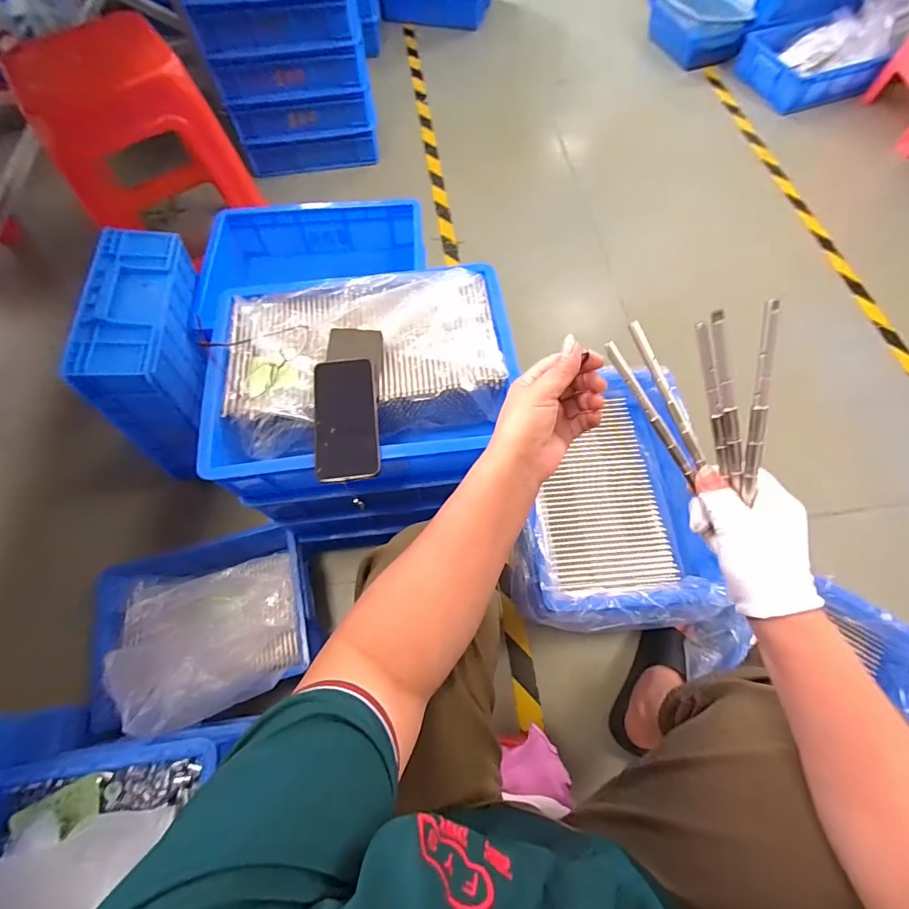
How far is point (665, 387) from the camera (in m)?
0.36
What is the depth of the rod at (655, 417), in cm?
35.5
